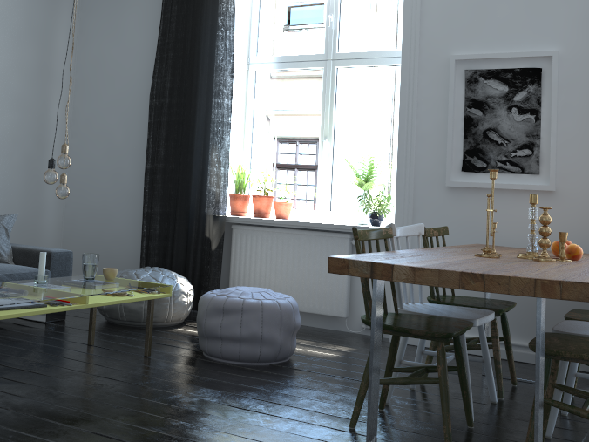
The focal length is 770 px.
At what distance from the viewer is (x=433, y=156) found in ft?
17.3

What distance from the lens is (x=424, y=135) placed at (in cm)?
530

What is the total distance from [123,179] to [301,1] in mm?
2140

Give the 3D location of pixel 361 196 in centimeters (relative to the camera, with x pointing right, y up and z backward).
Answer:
(48, 18, -562)

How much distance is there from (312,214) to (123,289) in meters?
3.61

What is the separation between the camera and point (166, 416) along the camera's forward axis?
3.28 m

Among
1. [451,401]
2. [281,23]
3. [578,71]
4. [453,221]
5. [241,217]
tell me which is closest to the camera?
[451,401]

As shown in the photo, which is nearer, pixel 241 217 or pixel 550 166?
pixel 550 166

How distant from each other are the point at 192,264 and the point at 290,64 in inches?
72.2

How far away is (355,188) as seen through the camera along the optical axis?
6.07 m

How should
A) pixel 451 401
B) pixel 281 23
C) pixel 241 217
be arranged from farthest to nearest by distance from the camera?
pixel 281 23, pixel 241 217, pixel 451 401

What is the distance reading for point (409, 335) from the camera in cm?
324

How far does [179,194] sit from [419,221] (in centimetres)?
192

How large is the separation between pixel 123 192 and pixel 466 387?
12.8 feet

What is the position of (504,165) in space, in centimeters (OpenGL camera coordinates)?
(136, 37, -506)

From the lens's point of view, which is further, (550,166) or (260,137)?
(260,137)

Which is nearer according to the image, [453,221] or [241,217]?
[453,221]

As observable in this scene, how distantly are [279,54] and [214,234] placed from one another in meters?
1.66

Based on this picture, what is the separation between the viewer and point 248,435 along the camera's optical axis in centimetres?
311

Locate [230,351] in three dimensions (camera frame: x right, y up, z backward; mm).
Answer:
(-359, -718, -4361)

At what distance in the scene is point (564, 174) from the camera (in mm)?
4899

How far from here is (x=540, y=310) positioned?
107 inches

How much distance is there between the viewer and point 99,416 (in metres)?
3.21
